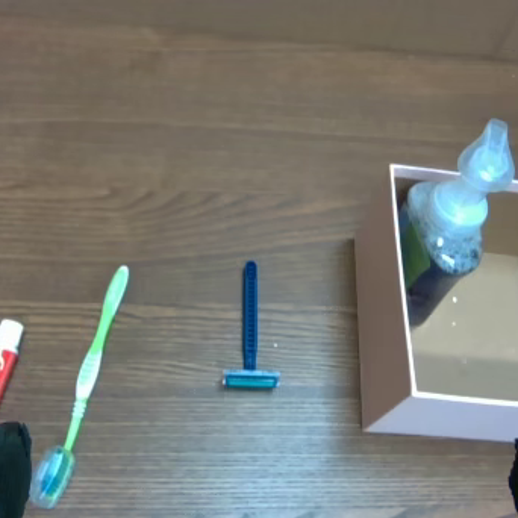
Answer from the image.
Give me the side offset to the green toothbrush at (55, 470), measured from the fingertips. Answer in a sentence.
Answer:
The off-center distance of the green toothbrush at (55, 470) from the gripper centerline is 15 cm left.
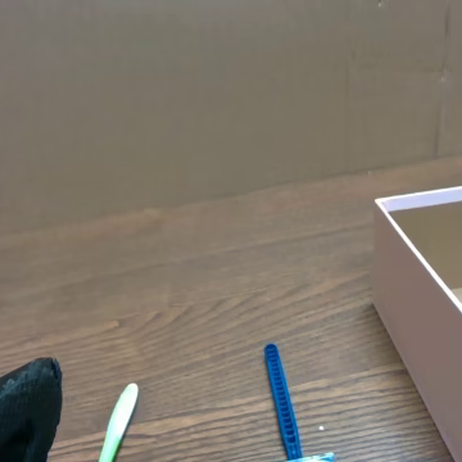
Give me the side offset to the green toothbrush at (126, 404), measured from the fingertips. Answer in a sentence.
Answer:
The off-center distance of the green toothbrush at (126, 404) from the gripper centerline is 10 cm left.
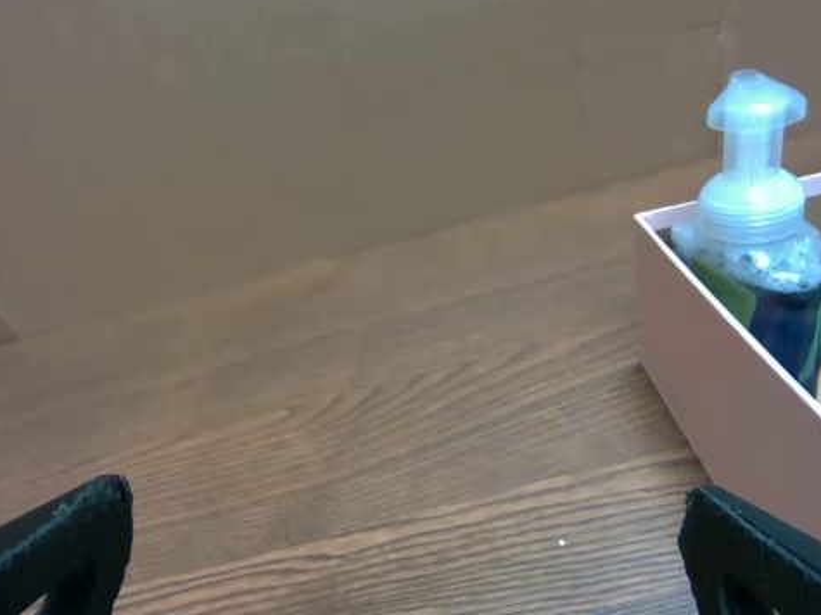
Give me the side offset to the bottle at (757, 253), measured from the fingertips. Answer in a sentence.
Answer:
The off-center distance of the bottle at (757, 253) from the gripper centerline is 15 cm right.
